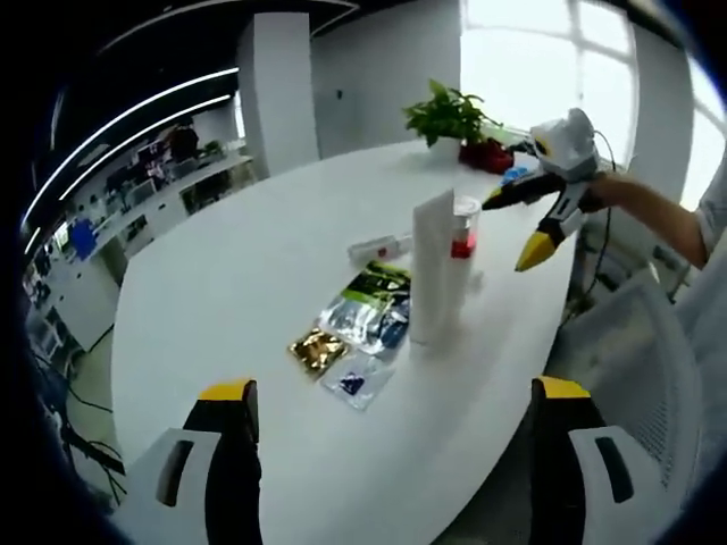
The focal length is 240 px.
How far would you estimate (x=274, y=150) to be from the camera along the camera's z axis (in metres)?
2.178

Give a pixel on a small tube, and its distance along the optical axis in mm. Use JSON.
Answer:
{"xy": [378, 245], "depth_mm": 405}

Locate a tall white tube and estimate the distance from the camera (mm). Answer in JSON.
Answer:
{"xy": [434, 268], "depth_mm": 186}

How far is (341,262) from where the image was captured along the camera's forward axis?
1.374ft

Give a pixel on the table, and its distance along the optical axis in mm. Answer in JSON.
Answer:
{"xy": [215, 296], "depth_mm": 360}

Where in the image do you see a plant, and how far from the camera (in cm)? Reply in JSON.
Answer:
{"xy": [451, 114], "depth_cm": 79.8}

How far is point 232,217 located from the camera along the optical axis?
0.633m

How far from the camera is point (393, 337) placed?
29.2 cm

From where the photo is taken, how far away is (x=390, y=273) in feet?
1.279

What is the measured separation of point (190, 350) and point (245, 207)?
572 millimetres

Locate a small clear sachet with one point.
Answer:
(354,380)

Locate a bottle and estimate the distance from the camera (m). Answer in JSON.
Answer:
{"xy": [460, 228], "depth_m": 0.207}

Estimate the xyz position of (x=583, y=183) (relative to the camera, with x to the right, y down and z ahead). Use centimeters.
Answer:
(21.5, -10.7, 18.3)

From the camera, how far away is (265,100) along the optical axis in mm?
1740

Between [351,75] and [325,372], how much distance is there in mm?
3261

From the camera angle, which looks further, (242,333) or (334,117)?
(334,117)

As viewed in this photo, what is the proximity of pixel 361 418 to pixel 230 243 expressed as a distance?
1.709ft

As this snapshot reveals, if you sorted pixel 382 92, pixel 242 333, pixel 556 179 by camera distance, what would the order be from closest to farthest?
pixel 556 179 → pixel 242 333 → pixel 382 92

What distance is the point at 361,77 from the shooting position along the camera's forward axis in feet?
6.914

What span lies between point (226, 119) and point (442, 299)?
570.0 cm

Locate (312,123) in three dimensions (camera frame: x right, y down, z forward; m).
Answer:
(-0.905, -1.889, 2.342)

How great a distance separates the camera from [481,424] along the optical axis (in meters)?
0.204

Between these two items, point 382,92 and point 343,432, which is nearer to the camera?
point 343,432
